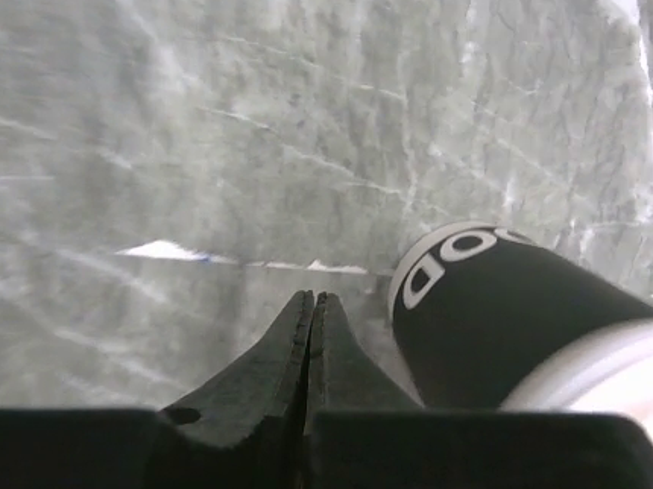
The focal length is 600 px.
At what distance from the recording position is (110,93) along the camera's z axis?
18.1 cm

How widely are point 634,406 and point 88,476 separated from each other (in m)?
0.119

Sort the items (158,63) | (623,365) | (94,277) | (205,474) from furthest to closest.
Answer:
(94,277)
(158,63)
(623,365)
(205,474)

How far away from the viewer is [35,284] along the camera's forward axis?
200mm

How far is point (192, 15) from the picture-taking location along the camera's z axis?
0.177 m

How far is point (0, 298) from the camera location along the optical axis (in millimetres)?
199

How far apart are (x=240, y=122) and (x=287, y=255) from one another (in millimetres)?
52

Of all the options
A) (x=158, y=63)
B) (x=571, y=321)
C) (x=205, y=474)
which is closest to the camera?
(x=205, y=474)

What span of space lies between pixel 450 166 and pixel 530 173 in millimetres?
35

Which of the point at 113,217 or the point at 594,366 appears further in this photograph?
the point at 113,217

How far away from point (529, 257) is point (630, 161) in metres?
0.088

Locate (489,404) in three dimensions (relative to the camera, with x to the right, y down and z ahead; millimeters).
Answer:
(40, 39, 147)

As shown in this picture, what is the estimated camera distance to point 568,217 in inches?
9.49

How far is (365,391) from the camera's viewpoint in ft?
0.282

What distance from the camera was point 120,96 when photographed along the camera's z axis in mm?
182

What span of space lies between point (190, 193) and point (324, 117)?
0.168 ft

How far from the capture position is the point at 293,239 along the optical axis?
215mm

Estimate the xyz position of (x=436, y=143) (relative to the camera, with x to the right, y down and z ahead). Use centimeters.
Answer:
(4.0, -3.6, 21.3)

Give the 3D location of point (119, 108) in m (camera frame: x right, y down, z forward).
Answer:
(-0.064, -0.042, 0.183)

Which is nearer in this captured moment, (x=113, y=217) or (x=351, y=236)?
(x=113, y=217)

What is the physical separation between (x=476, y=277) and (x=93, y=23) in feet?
0.448

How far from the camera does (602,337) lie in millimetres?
132

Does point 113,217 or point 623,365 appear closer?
point 623,365
